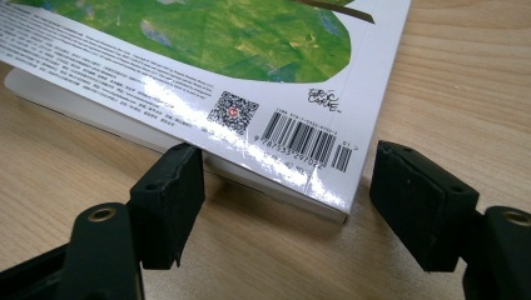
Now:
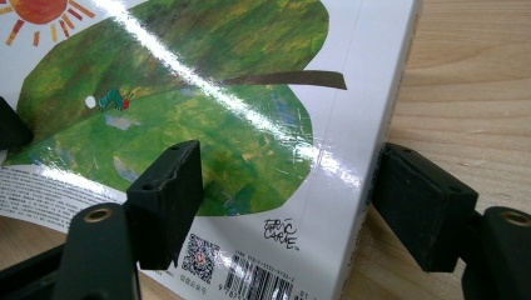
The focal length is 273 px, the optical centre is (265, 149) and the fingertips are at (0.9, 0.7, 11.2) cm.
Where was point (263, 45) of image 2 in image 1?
out of view
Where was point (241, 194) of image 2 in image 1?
[286, 68]
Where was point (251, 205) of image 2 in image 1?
[295, 77]
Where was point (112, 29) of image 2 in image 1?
out of view
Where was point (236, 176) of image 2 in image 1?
[282, 55]
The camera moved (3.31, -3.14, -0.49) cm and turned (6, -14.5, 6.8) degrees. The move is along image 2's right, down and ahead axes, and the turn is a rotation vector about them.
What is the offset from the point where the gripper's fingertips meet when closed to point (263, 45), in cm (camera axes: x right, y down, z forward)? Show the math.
In image 1: out of view, so can't triangulate
Estimated depth ≈ 9.1 cm
Right of the camera = (x − centre x) × depth ÷ focal length = (263 − 265) × 9.1 ÷ 273 = -0.1 cm
Down from the camera = (y − centre y) × depth ÷ focal length = (45 − 149) × 9.1 ÷ 273 = -3.5 cm
Offset = (right, down, depth) − fingertips = (-0.1, -3.5, 9.1) − (0.9, 0.7, 11.2) = (-1.0, -4.2, -2.1) cm
Would closing now pinch that exact spot? no
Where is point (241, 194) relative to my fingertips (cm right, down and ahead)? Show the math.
In image 1: (286, 68)
Lens distortion: small
Corrected for the turn = (286, 68) rotated by (-6, 14.5, -6.8) degrees = (348, 89)
Shift in x = 348 − 241 = 107 px
Pixels from centre = 348 − 265 = 83 px
Depth = (focal length × move right − pixels from centre × move ahead) ÷ shift = (273 × 3.31 − 83 × (-0.49)) ÷ 107 = (903.63 − (-40.67)) ÷ 107 = 944.3 ÷ 107 = 8.8 cm
Right of the camera = (x − centre x) × depth ÷ focal length = (241 − 265) × 8.8 ÷ 273 = -0.8 cm
Down from the camera = (y − centre y) × depth ÷ focal length = (194 − 149) × 8.8 ÷ 273 = 1.5 cm
Offset = (right, down, depth) − fingertips = (-0.8, 1.5, 8.8) − (0.9, 0.7, 11.2) = (-1.7, 0.8, -2.4) cm
Would closing now pinch that exact spot? maybe
